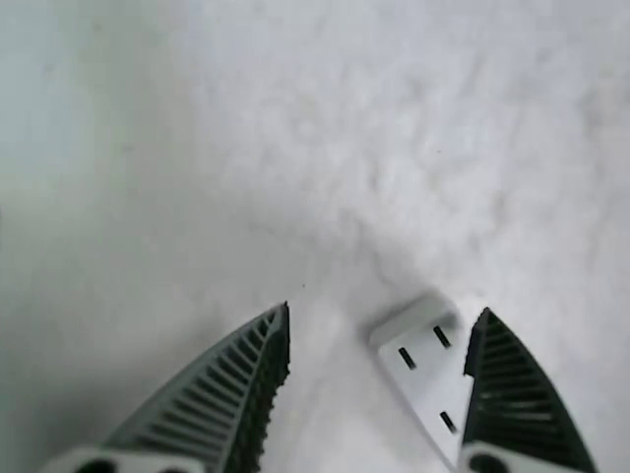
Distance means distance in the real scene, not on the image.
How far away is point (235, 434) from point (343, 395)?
7.8 centimetres

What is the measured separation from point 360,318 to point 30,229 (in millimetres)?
132

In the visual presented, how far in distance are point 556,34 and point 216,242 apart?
0.140m

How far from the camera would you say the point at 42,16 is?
0.178m

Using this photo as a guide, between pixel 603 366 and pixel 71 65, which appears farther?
pixel 71 65

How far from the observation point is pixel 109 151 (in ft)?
0.562

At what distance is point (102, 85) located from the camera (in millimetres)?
173

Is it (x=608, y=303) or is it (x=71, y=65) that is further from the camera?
(x=71, y=65)

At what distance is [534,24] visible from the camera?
15.4cm

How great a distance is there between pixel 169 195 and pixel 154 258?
24 mm

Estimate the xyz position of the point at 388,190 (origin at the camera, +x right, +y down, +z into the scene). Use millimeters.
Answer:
(25, -17, 157)

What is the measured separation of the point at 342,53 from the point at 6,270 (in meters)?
0.153

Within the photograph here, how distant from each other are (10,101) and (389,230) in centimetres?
15.8

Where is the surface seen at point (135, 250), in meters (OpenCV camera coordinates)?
(-0.068, 0.005, 0.168)

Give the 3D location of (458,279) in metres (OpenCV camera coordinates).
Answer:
(0.048, 0.014, 0.152)

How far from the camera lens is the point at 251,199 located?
16.3 centimetres

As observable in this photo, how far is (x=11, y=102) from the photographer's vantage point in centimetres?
17.8

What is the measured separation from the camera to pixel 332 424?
0.509ft

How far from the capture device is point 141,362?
0.165 metres

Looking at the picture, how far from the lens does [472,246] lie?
15.2 centimetres

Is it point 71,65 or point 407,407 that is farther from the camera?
point 71,65
